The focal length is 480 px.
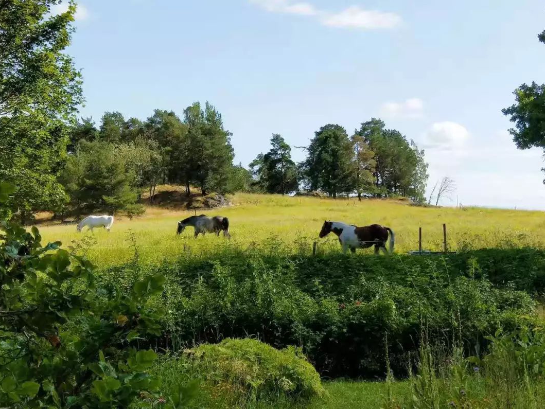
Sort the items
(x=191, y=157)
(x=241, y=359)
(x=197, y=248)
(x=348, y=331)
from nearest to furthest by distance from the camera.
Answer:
(x=241, y=359) < (x=348, y=331) < (x=197, y=248) < (x=191, y=157)

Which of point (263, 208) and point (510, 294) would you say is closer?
point (510, 294)

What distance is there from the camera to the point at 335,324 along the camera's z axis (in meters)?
8.02

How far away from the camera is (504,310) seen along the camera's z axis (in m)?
8.45

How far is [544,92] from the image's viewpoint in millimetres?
18274

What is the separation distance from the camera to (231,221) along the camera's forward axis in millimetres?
40029

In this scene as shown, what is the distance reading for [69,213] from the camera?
58.8m

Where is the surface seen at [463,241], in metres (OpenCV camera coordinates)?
(7.75, 1.48, 19.54)

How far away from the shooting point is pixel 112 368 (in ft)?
6.87

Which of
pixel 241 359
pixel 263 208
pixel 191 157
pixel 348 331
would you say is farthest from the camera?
pixel 191 157

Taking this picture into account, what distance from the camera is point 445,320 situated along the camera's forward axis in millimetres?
7965

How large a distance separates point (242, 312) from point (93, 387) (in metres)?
6.52

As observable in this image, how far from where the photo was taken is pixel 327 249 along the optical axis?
19759 millimetres

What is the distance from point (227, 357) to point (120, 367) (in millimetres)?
4398

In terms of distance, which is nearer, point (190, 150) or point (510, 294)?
point (510, 294)

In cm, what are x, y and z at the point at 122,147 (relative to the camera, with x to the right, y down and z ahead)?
(-2072, -781, 6660)

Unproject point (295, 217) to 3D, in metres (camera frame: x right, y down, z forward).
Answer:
(1.87, 1.11, 39.90)

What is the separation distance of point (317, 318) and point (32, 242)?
641 centimetres

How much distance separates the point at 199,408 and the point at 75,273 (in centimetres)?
91

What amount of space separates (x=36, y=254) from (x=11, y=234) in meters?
0.18

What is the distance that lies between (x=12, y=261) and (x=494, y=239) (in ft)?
70.9

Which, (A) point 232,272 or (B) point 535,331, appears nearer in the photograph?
(B) point 535,331

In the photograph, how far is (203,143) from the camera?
65657 millimetres
